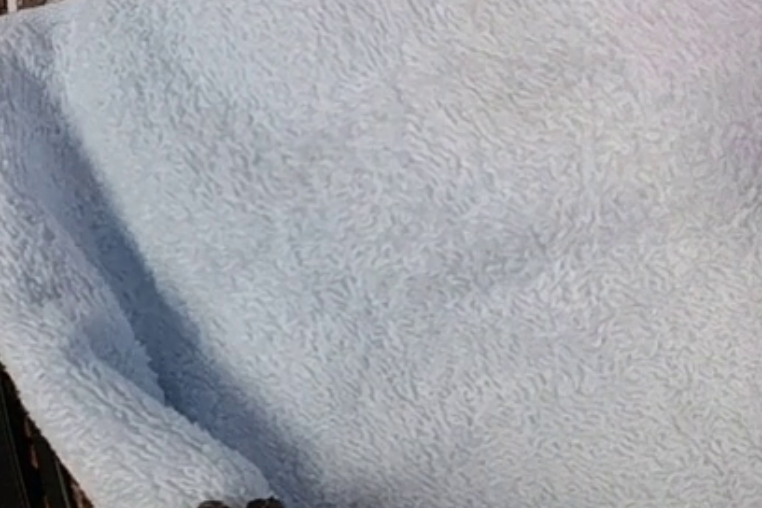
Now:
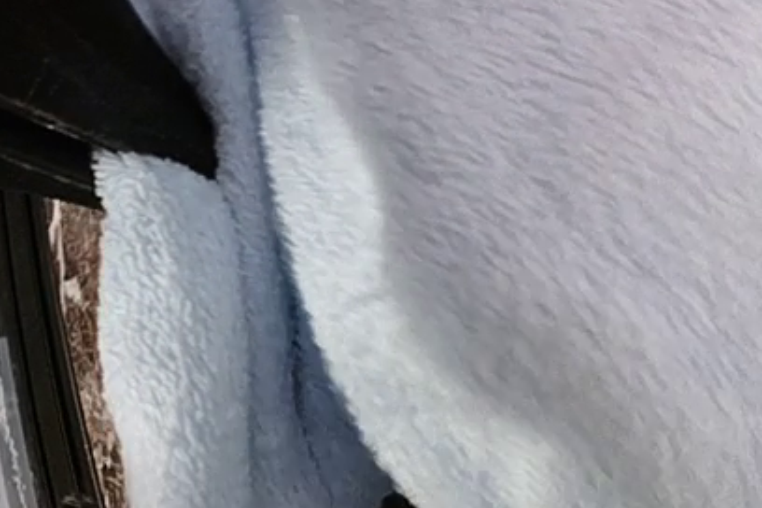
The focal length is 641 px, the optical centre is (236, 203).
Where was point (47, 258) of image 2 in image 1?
out of view
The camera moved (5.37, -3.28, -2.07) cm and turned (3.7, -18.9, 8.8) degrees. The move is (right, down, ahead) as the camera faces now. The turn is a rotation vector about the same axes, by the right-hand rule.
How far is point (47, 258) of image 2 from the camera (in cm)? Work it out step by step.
Match in image 1: out of view, so can't triangulate
Depth ~ 22.7 cm
